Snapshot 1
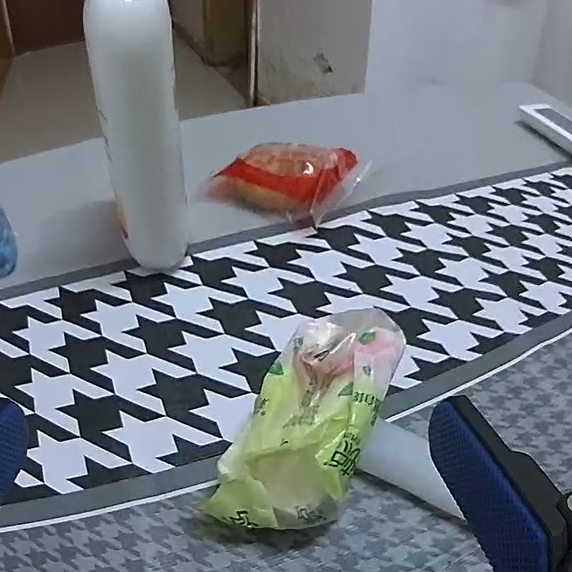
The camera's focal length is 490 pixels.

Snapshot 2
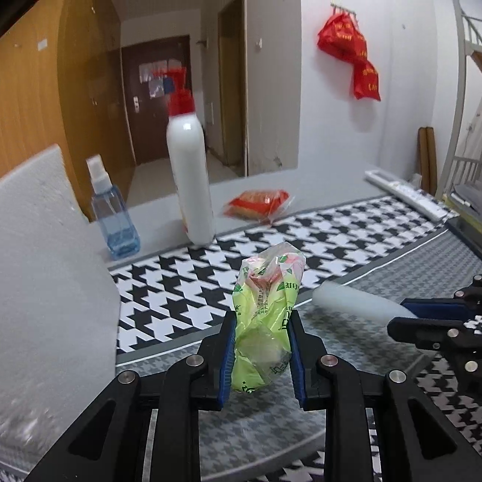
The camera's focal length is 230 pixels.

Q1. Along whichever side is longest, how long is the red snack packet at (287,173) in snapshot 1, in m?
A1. 0.086 meters

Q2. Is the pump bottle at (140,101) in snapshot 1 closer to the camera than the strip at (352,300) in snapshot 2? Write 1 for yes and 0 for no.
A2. 0

